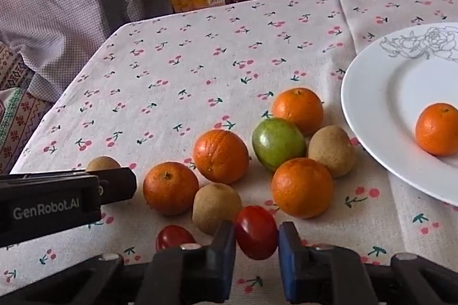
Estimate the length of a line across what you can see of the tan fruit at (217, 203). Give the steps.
Physical size ≈ 2.7 cm
Edge pixels: (193, 222), (234, 190)
Size in the image = √((234 − 193)² + (222 − 190)²) = 52 px
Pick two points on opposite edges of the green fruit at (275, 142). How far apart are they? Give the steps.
Physical size ≈ 2.8 cm
Edge pixels: (255, 153), (299, 130)
Size in the image = √((299 − 255)² + (153 − 130)²) = 50 px
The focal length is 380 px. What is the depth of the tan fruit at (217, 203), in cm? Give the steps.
Depth = focal length × physical size / size in the image = 380 × 2.7 / 52 = 19.7 cm
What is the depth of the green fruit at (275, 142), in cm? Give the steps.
Depth = focal length × physical size / size in the image = 380 × 2.8 / 50 = 21.3 cm
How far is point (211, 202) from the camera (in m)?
0.19
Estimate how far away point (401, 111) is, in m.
0.23
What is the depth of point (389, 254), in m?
0.16
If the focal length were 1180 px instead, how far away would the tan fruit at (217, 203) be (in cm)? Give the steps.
Depth = focal length × physical size / size in the image = 1180 × 2.7 / 52 = 61.3 cm
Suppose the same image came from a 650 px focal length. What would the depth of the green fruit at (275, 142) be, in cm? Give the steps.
Depth = focal length × physical size / size in the image = 650 × 2.8 / 50 = 36.4 cm
